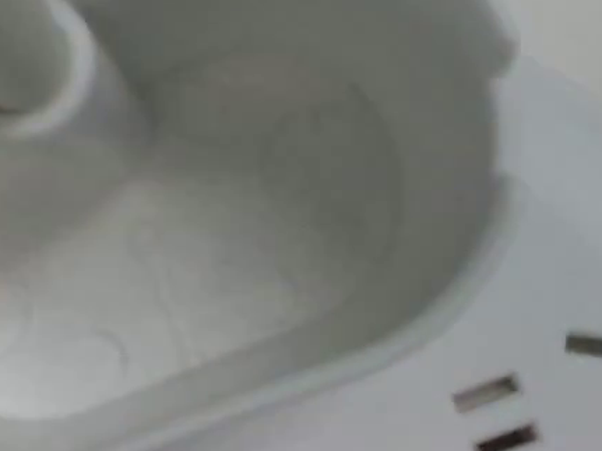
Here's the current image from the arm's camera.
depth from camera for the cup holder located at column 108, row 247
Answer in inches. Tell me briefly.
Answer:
It's roughly 6.1 in from the lens.
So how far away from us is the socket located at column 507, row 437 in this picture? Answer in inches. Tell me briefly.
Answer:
Its depth is about 6.1 in.
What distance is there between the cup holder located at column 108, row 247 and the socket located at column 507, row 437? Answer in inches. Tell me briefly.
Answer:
Around 2.1 in.
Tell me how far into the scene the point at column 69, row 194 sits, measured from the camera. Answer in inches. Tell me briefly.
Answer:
About 6.0 in from the camera.
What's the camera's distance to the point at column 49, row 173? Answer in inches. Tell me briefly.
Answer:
Depth: 6.0 in.
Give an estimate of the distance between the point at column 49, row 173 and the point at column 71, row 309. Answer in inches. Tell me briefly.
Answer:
Best guess: 0.7 in.
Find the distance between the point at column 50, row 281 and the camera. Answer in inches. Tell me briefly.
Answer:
Its depth is about 6.0 in.
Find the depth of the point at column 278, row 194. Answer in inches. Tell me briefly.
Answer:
6.1 in.
